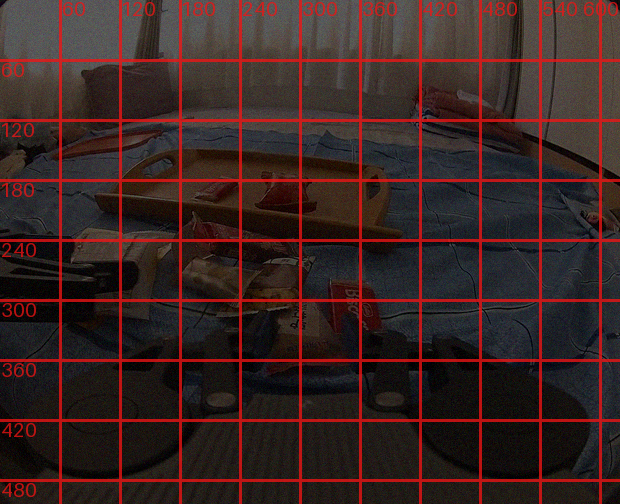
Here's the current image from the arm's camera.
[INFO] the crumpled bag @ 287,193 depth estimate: 0.305 meters
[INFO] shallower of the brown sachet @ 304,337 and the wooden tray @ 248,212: The brown sachet
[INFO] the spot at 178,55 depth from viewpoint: 1.470 meters
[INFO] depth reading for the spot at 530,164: 0.694 meters
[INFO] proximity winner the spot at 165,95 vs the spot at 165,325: The spot at 165,325
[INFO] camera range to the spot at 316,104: 1.590 meters
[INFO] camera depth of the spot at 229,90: 1.593 meters
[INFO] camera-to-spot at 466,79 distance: 1.352 meters
